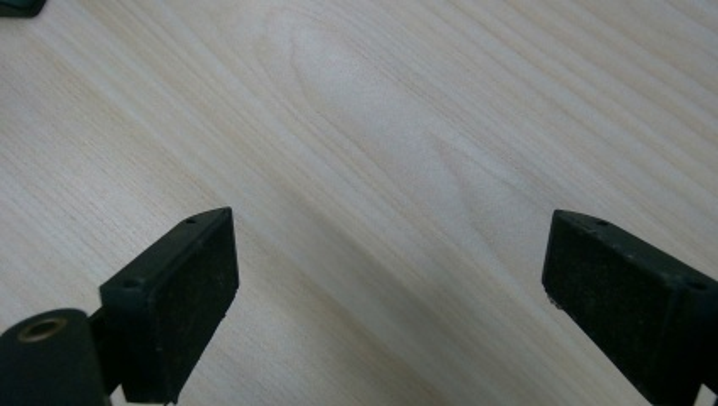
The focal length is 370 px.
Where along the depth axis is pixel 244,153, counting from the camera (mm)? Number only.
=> 139
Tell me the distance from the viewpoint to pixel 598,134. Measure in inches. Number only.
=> 5.5
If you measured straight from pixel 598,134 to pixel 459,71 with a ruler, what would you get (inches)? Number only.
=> 2.3
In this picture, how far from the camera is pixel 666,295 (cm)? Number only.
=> 6.0
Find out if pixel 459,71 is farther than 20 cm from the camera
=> No
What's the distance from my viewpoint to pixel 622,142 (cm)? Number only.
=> 13.9
